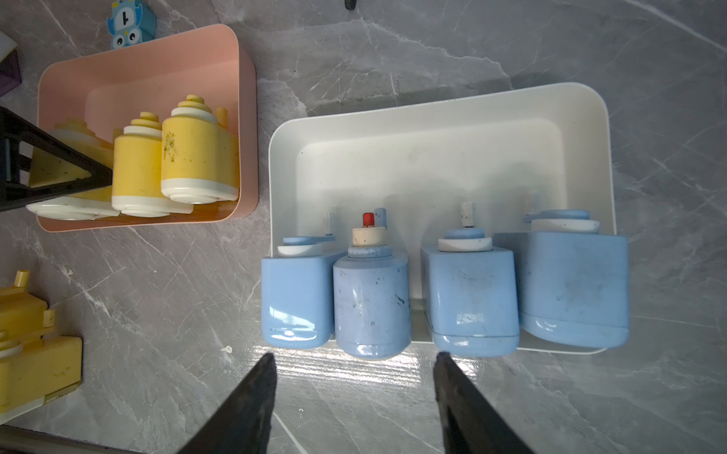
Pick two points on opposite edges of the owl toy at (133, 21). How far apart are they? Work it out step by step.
Actual size ≈ 5.8 cm
Endpoints: (107, 26), (155, 18)
Size in pixels = √((155 − 107)² + (26 − 18)²) = 49 px
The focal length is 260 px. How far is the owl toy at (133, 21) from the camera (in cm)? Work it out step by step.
Distance = focal length × actual size / size in pixels = 260 × 5.8 / 49 = 30.8 cm
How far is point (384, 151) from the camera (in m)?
0.256
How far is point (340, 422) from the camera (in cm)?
25.8
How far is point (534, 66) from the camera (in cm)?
23.4
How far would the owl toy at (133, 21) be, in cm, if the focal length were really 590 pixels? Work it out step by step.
Distance = focal length × actual size / size in pixels = 590 × 5.8 / 49 = 69.8 cm
